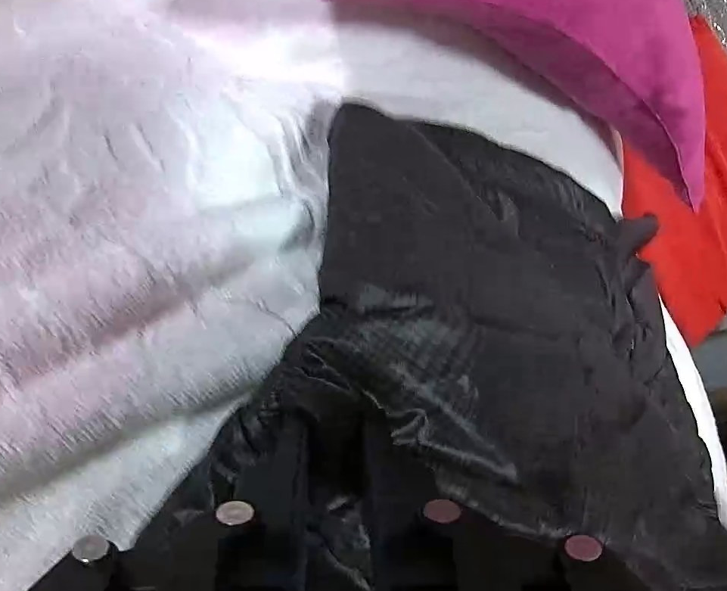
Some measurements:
The spot at pixel [311, 237] sits twenty-two centimetres from the camera.
Between the spot at pixel [190, 377] and the spot at pixel [703, 268], the one lying at greater depth is the spot at pixel [703, 268].
The z-distance from the camera to the spot at pixel [614, 51] is nineteen centimetres.
